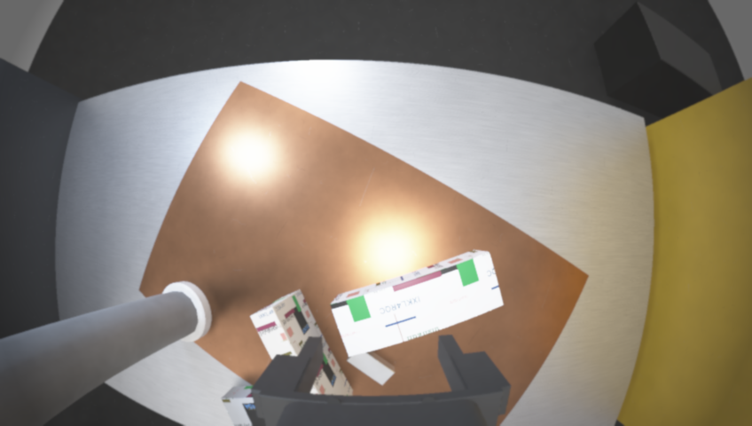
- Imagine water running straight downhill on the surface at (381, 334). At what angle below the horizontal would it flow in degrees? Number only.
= 0
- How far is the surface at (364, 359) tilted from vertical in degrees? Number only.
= 90
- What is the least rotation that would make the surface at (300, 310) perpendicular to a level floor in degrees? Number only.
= 0
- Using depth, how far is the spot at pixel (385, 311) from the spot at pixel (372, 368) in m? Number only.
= 0.10
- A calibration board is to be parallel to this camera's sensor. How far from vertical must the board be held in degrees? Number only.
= 85
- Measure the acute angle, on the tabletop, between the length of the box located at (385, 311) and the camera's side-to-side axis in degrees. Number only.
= 18
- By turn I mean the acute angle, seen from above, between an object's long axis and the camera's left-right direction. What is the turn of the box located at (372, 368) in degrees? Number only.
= 39
